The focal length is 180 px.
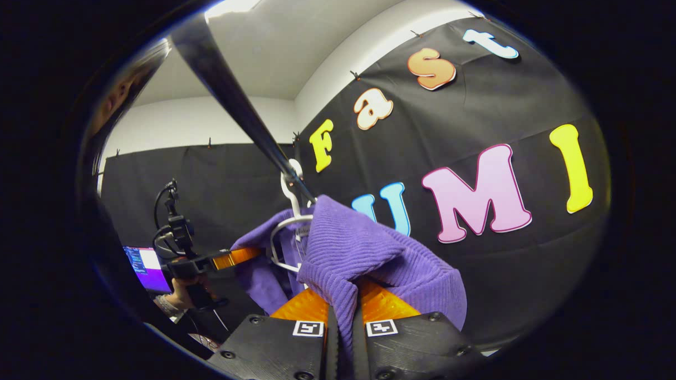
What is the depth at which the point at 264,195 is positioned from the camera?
1.259m

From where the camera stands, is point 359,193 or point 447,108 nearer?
point 447,108

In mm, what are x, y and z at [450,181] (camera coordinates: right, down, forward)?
(375, -35, 513)

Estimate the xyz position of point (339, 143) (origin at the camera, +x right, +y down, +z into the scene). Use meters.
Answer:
(0.010, -0.297, 0.981)

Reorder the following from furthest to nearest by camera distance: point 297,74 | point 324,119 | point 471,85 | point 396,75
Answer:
point 297,74 → point 324,119 → point 396,75 → point 471,85

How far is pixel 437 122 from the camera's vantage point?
534mm

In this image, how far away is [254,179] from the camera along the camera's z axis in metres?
1.310

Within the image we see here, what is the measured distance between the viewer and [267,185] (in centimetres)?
128.5

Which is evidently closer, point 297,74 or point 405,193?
point 405,193

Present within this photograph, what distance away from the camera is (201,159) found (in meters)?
1.282

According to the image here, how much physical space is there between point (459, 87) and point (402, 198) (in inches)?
22.01

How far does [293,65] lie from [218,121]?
3.643ft

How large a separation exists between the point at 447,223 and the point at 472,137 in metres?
0.341

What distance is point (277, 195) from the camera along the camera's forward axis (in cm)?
125.1

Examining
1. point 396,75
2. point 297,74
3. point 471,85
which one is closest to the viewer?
point 471,85

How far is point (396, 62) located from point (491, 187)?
0.771 m

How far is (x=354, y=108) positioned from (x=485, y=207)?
82.6 centimetres

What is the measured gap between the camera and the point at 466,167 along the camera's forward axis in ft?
1.514

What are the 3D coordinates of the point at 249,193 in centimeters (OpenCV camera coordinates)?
(-69.3, 3.3, 127.0)

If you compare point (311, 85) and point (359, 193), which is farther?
point (311, 85)

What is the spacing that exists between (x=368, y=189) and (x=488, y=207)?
1.721 feet

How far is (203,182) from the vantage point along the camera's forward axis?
1263 millimetres

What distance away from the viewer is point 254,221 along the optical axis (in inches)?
46.83
